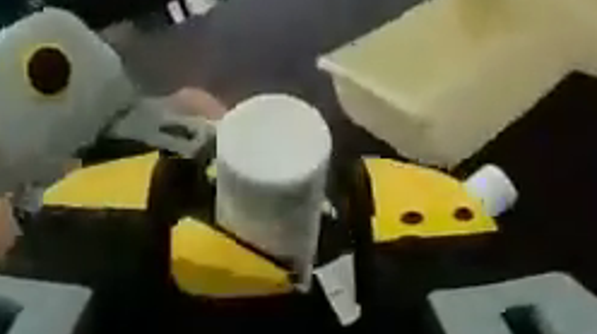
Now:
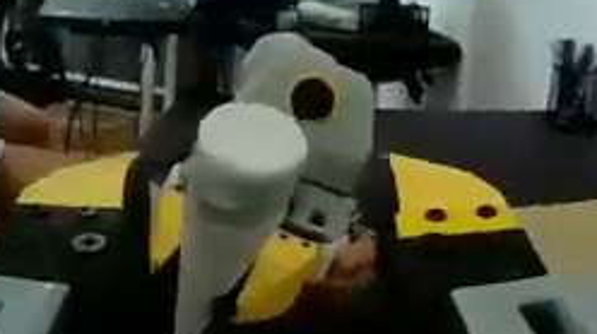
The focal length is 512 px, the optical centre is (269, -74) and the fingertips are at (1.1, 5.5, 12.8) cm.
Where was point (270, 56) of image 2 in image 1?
[2, 40]
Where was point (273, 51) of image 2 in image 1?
[7, 34]
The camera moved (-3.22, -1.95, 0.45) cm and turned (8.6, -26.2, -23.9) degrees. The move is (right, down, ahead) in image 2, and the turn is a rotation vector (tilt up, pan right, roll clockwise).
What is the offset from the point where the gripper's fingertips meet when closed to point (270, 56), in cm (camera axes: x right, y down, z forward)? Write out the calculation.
Match in image 1: (2, 40)
Lens distortion: too large to triangulate
Estimated depth ≈ 25.5 cm
Right of the camera = (x − centre x) × depth ÷ focal length = (270 − 269) × 25.5 ÷ 512 = 0.0 cm
Down from the camera = (y − centre y) × depth ÷ focal length = (56 − (-74)) × 25.5 ÷ 512 = 6.5 cm
From the fingertips = (right, down, depth) − fingertips = (0.0, 6.5, 25.5) − (1.1, 5.5, 12.8) = (-1.1, 1.0, 12.7) cm
Would closing now pinch that exact spot? no
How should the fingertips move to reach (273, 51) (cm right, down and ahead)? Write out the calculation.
Match in image 1: (7, 34)
Lens distortion: too large to triangulate
Estimated depth ≈ 25.8 cm
Right of the camera ≈ 0.2 cm
Down from the camera ≈ 6.5 cm
From the fingertips = (right, down, depth) − fingertips = (0.2, 6.5, 25.8) − (1.1, 5.5, 12.8) = (-0.9, 1.0, 13.0) cm
Would closing now pinch that exact spot? no
